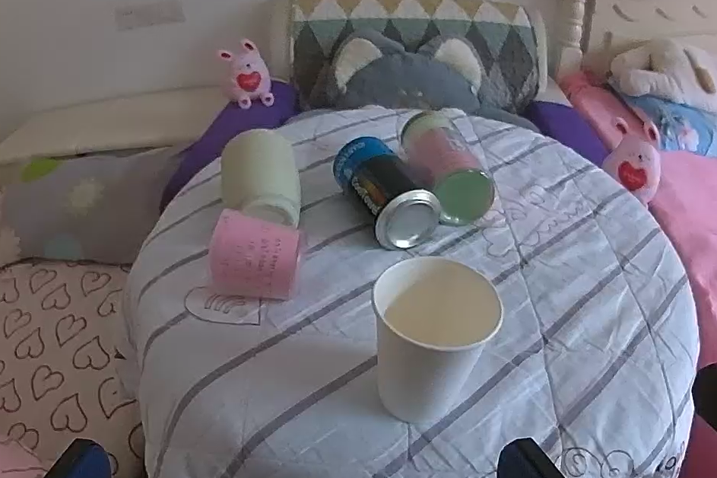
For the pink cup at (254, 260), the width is 68 mm.
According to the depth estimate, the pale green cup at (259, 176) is 404 mm from the camera.
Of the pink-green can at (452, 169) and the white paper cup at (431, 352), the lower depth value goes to the white paper cup.
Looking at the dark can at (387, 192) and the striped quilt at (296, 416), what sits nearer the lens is the striped quilt.
